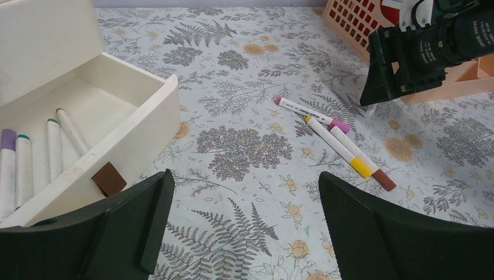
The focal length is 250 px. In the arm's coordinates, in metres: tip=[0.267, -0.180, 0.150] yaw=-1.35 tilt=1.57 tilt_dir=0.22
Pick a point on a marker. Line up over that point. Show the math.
Marker: pixel (326, 136)
Going straight down, the gripper lands at: (223, 248)
Offset right in the image ~ 0.139 m
Offset up in the image ~ 0.162 m
Image right, in the arm's axes = (cos(yaw), sin(yaw)) = (cos(-1.35), sin(-1.35)) = (0.219, -0.976)
Image up, in the arm's axes = (-sin(yaw), cos(yaw)) = (0.976, 0.219)
Move = offset right * image right + offset up * image up = 0.139 * (0.219, -0.976) + 0.162 * (0.976, 0.219) = (0.189, -0.100) m
Target = tip + move = (0.267, -0.180) + (0.189, -0.100) = (0.456, -0.280) m
Distance to move = sqrt(0.189**2 + (-0.100)**2) = 0.214 m
Lined up to begin with (within 0.02 m)? 0.214 >= 0.02, so no
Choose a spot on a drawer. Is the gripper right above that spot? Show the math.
Drawer: pixel (120, 102)
Going straight down, the gripper lands at: (223, 248)
Offset right in the image ~ -0.155 m
Offset up in the image ~ 0.178 m
Image right, in the arm's axes = (cos(yaw), sin(yaw)) = (cos(-1.35), sin(-1.35)) = (0.219, -0.976)
Image up, in the arm's axes = (-sin(yaw), cos(yaw)) = (0.976, 0.219)
Move = offset right * image right + offset up * image up = -0.155 * (0.219, -0.976) + 0.178 * (0.976, 0.219) = (0.140, 0.190) m
Target = tip + move = (0.267, -0.180) + (0.140, 0.190) = (0.407, 0.010) m
Distance to move = sqrt(0.140**2 + 0.190**2) = 0.236 m
Lined up (within 0.02 m)? 0.236 >= 0.02, so no
